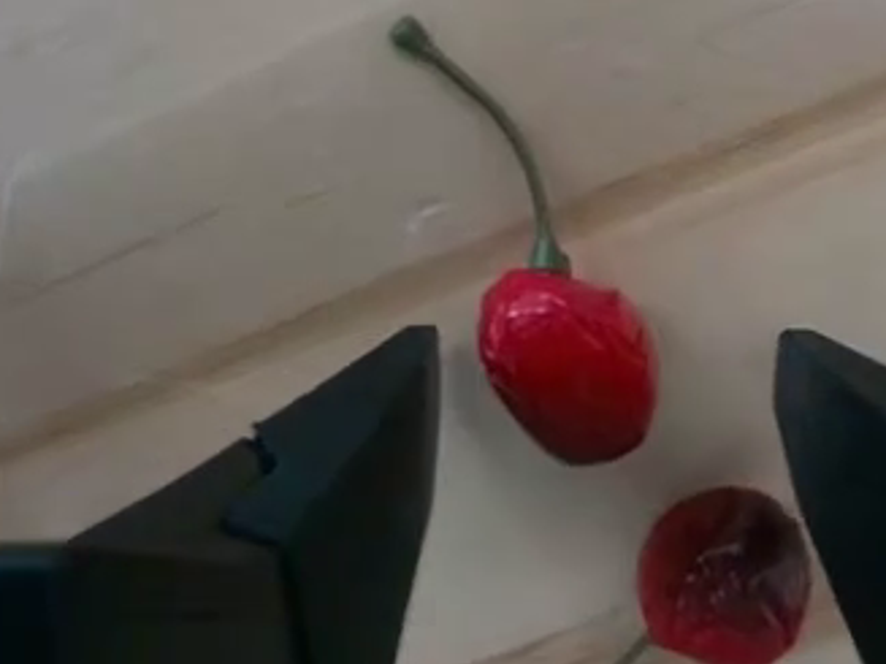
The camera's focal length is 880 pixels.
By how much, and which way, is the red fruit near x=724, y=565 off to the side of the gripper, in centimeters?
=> My estimate is 1.4 centimeters right.
